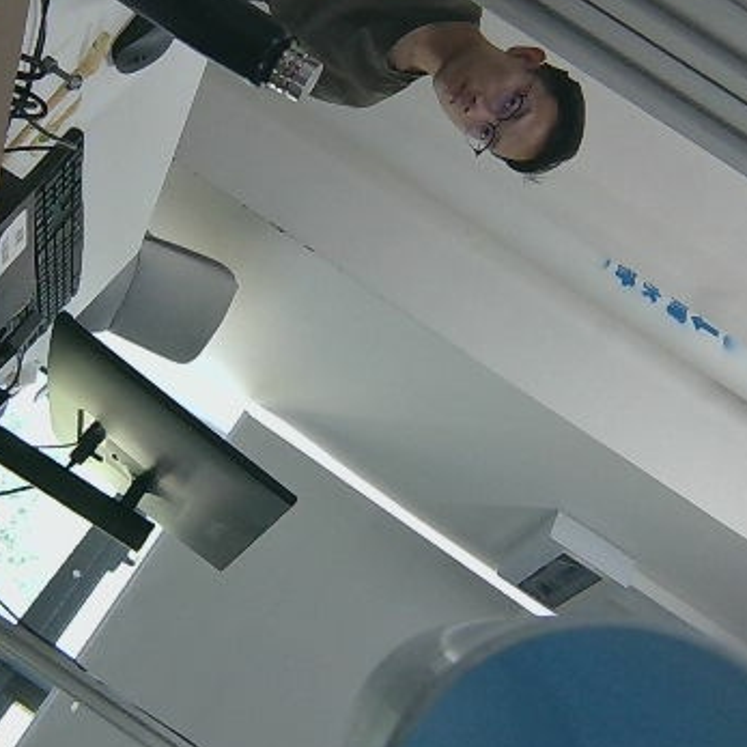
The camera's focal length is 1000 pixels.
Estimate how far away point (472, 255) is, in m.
2.578
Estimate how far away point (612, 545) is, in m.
2.615
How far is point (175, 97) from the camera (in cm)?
146.1
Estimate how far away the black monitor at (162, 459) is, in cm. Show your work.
True size ~ 31.5 cm
Opposite edges: (47, 367), (257, 535)
Size in pixels = sqrt((257 - 47)**2 + (535 - 367)**2) = 269 px
Distance from the camera = focal length * true size / size in pixels = 1000 * 31.5 / 269 = 117.1 cm
